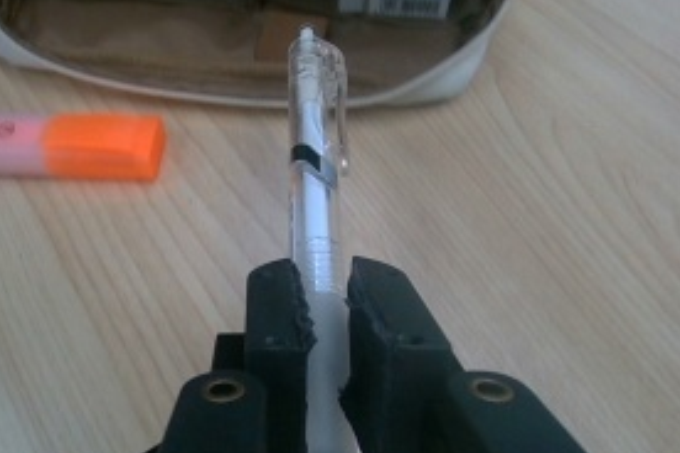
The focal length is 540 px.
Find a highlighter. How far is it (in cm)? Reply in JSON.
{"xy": [67, 144], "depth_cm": 18.9}
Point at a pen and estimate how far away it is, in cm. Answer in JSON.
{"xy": [316, 62], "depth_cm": 12.0}
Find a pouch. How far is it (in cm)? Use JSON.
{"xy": [176, 38], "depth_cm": 22.0}
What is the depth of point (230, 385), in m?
0.070
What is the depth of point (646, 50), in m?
0.203
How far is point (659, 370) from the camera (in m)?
0.149
